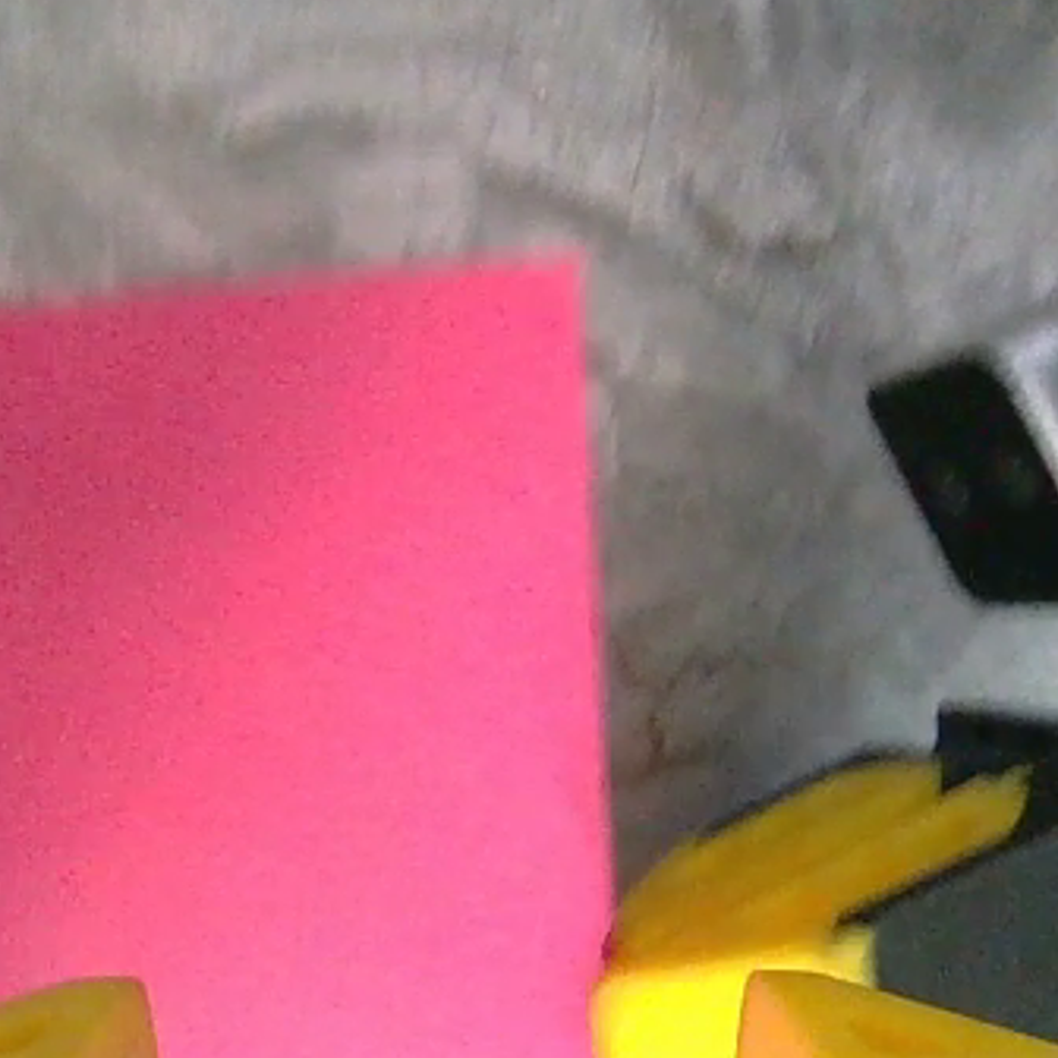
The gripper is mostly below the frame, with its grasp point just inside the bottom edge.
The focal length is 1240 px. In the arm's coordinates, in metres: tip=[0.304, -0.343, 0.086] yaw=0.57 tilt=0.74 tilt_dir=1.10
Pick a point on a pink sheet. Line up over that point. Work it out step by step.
Pink sheet: at (174, 609)
Spot straight below the gripper: (84, 828)
Gap right in the picture ≈ 0.013 m
Gap up in the picture ≈ 0.025 m
Picture right, in the arm's axes = (cos(yaw), sin(yaw)) = (cos(0.57), sin(0.57)) = (0.842, 0.540)
Picture up, in the arm's axes = (-sin(yaw), cos(yaw)) = (-0.540, 0.842)
Move = gap right × picture right + gap up × picture up = 0.013 × (0.842, 0.540) + 0.025 × (-0.540, 0.842) = (-0.003, 0.028) m
Target = tip + move = (0.304, -0.343) + (-0.003, 0.028) = (0.301, -0.315) m
Distance to move = √((-0.003)² + 0.028²) = 0.028 m
Lined up to begin with (within 0.02 m)? 0.028 ≥ 0.02, so no
